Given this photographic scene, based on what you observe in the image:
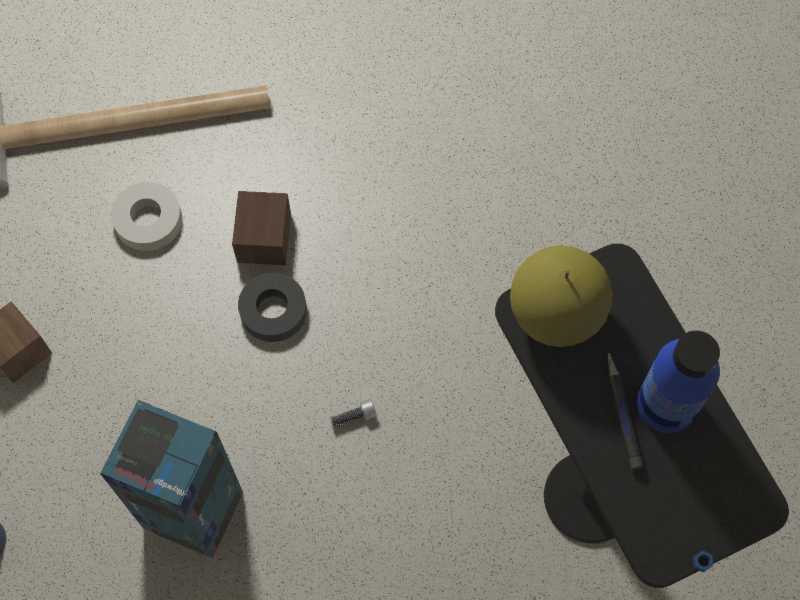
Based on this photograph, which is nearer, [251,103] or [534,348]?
[534,348]

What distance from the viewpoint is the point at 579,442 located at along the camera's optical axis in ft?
3.32

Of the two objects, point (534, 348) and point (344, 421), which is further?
point (344, 421)

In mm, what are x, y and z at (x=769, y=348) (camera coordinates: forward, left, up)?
(1342, -370, -49)

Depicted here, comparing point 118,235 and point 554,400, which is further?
point 118,235

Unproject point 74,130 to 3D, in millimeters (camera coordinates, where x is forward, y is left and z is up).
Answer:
(1415, 344, 179)

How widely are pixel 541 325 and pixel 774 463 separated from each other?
422mm

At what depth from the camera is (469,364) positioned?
52.60 inches

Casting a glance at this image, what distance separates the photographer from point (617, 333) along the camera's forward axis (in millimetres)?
1045

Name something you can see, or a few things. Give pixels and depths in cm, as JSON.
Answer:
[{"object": "pen", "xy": [624, 417], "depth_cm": 100.9}]

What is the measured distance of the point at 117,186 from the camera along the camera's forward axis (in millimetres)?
1413

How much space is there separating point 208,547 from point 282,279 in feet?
0.93

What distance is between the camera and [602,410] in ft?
3.35

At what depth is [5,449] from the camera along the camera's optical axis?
4.275ft

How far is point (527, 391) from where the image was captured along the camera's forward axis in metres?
1.32

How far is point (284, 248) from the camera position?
1356mm

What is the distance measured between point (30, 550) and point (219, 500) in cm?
20.6

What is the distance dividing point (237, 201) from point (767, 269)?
1.793 feet
